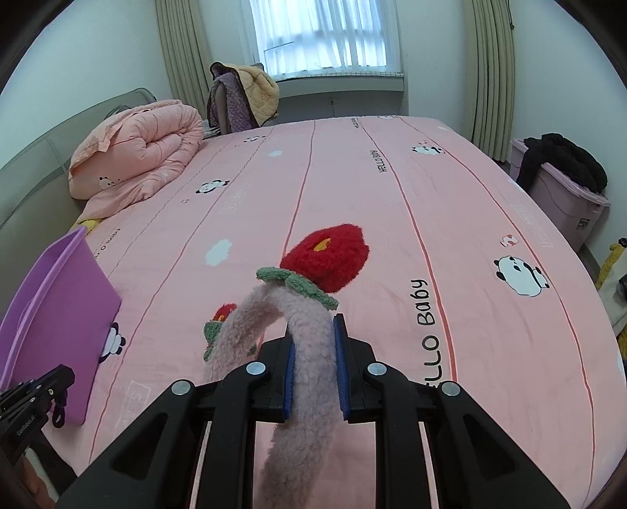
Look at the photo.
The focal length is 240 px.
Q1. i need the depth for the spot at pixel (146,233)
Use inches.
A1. 23.5

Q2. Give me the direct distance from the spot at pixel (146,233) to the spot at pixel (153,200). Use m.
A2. 0.296

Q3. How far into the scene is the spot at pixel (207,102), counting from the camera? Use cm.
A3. 128.6

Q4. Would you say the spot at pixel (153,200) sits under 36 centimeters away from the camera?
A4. No.

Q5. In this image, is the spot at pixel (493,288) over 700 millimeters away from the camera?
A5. No.

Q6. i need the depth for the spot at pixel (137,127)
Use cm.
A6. 68.3

